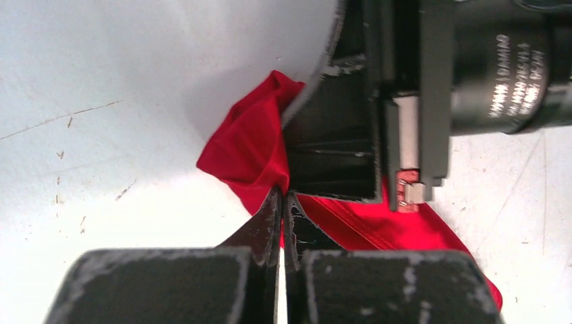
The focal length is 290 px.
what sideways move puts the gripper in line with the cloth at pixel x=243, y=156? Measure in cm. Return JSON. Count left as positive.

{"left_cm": 2}

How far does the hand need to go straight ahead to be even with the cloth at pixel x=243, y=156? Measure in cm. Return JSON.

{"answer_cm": 2}

